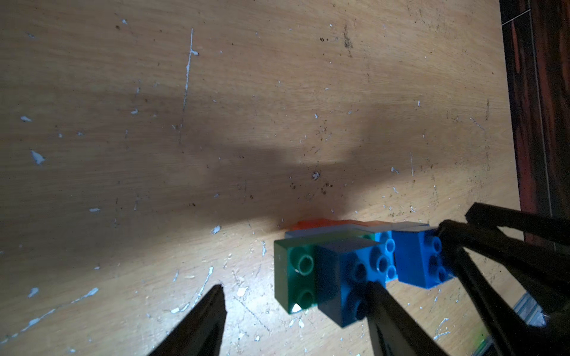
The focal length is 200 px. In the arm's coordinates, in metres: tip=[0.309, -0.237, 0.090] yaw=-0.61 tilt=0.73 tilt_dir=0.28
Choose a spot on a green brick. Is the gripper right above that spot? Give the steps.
Green brick: at (295, 278)
Where the gripper would land: (290, 292)
Gap right in the picture ≈ -0.002 m
Gap up in the picture ≈ 0.008 m
Picture right, in the arm's axes = (cos(yaw), sin(yaw)) = (cos(-0.61), sin(-0.61)) = (0.820, -0.573)
Picture up, in the arm's axes = (-sin(yaw), cos(yaw)) = (0.573, 0.820)
Move = gap right × picture right + gap up × picture up = -0.002 × (0.820, -0.573) + 0.008 × (0.573, 0.820) = (0.003, 0.008) m
Target = tip + move = (0.309, -0.237) + (0.003, 0.008) = (0.312, -0.229) m
Distance to move = √(0.003² + 0.008²) = 0.009 m
Lined up (within 0.02 m)? 0.009 < 0.02, so yes
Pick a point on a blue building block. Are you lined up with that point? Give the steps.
Blue building block: at (353, 261)
Where the gripper would land: (290, 292)
Gap right in the picture ≈ 0.016 m
Gap up in the picture ≈ 0.017 m
Picture right, in the arm's axes = (cos(yaw), sin(yaw)) = (cos(-0.61), sin(-0.61)) = (0.820, -0.573)
Picture up, in the arm's axes = (-sin(yaw), cos(yaw)) = (0.573, 0.820)
Move = gap right × picture right + gap up × picture up = 0.016 × (0.820, -0.573) + 0.017 × (0.573, 0.820) = (0.023, 0.005) m
Target = tip + move = (0.309, -0.237) + (0.023, 0.005) = (0.332, -0.232) m
Distance to move = √(0.023² + 0.005²) = 0.024 m
Lined up (within 0.02 m)? 0.024 ≥ 0.02, so no
